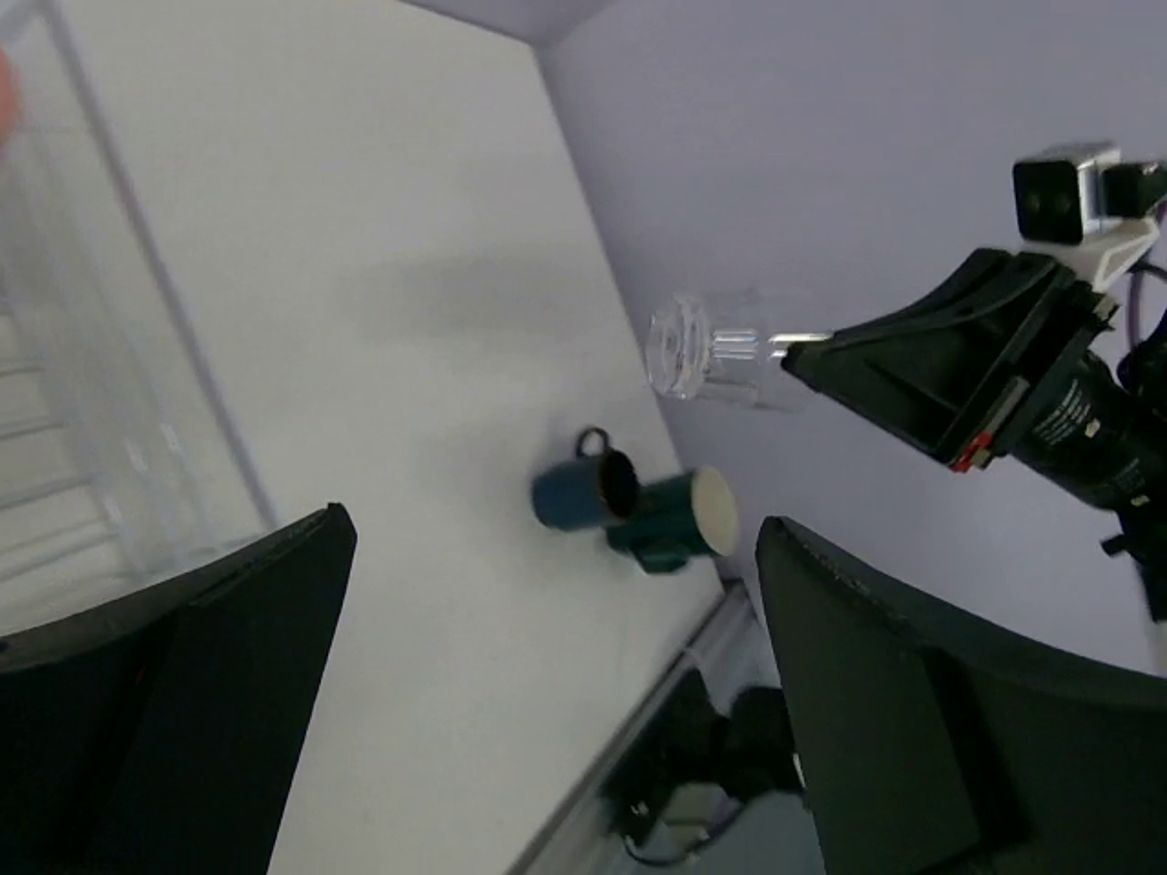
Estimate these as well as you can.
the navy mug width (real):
9.1cm
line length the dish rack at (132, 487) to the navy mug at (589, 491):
32.7cm
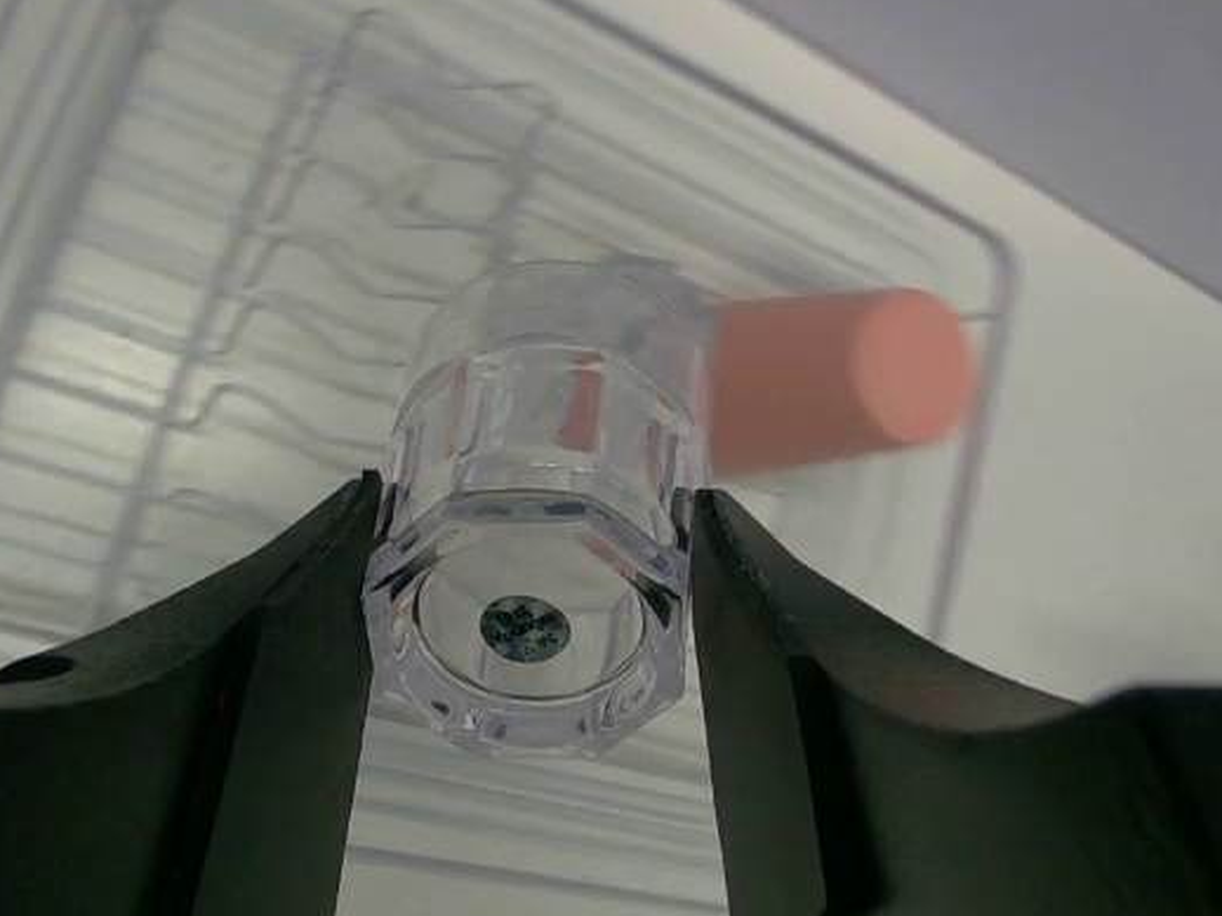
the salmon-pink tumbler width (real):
6.3cm
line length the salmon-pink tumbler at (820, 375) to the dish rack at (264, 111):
26.3cm
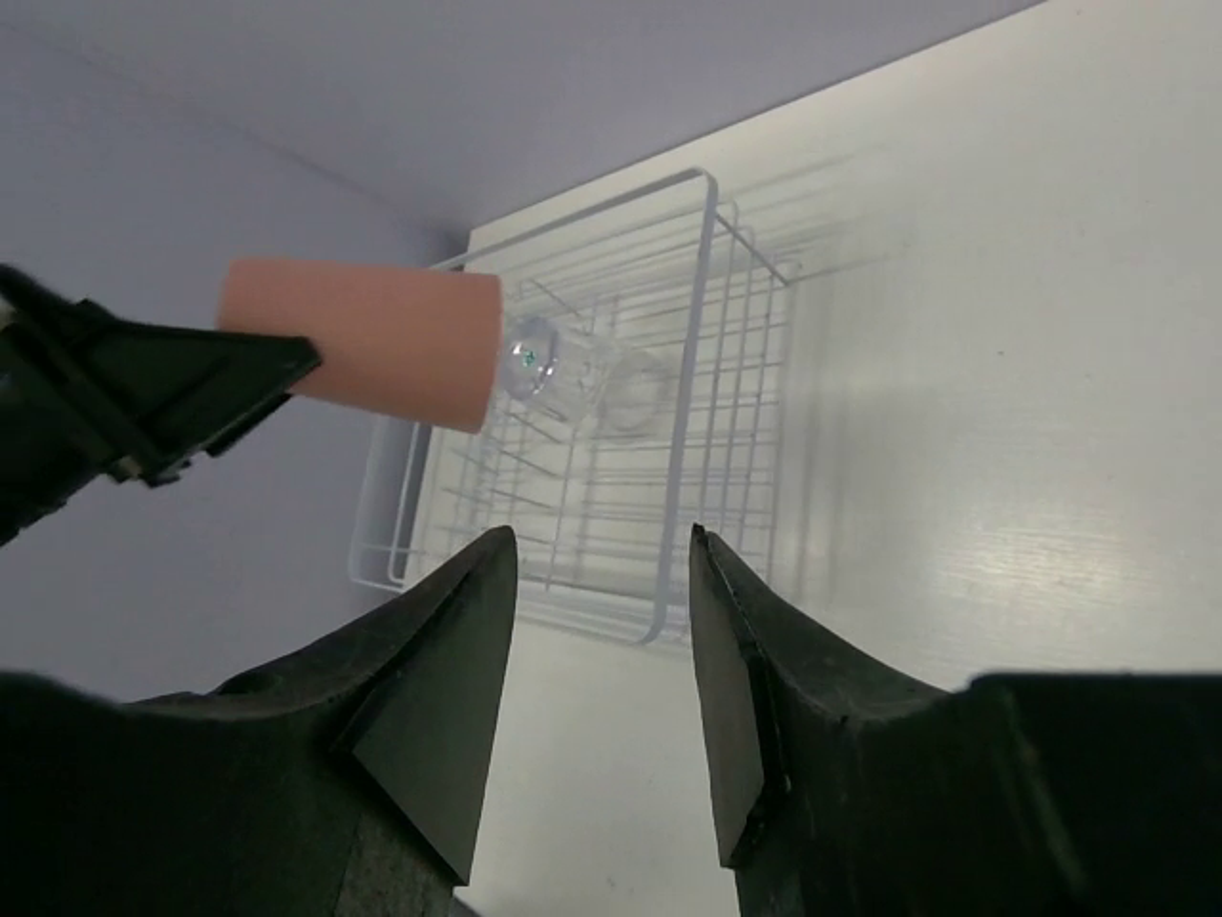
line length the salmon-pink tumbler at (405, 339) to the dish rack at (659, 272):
35.2cm
